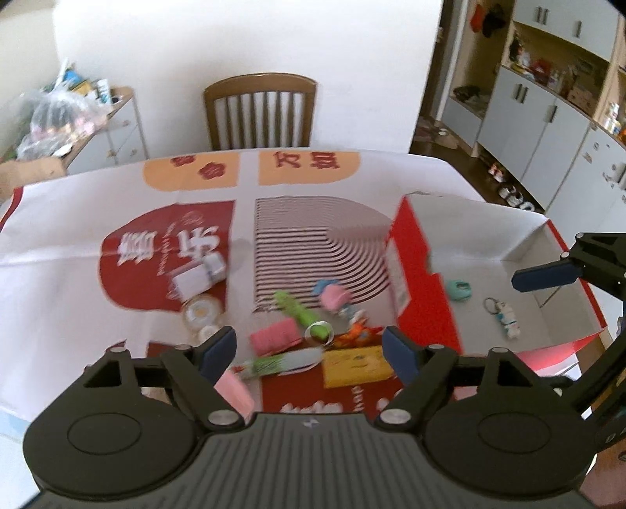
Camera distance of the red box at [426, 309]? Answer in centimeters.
That's 27.3 cm.
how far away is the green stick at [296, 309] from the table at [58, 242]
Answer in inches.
Around 18.0 in.
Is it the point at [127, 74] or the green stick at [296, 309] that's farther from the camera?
The point at [127, 74] is the farther one.
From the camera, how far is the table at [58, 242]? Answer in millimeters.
I'd estimate 388 mm.
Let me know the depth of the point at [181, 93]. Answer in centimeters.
98.0 cm from the camera.
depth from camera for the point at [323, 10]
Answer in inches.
The camera is 32.1 in from the point at [323, 10].
